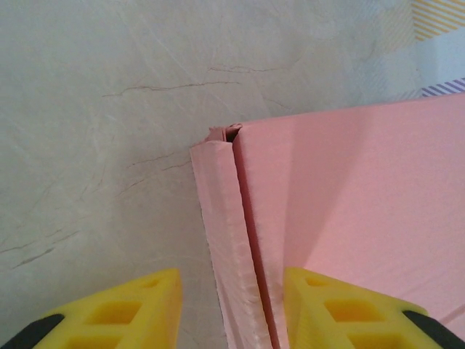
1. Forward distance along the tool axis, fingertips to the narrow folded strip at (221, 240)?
1.4 cm
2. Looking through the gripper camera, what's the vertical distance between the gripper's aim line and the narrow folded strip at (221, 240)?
up: 0.6 cm
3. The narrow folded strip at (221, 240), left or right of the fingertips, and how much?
left: 0.3 cm
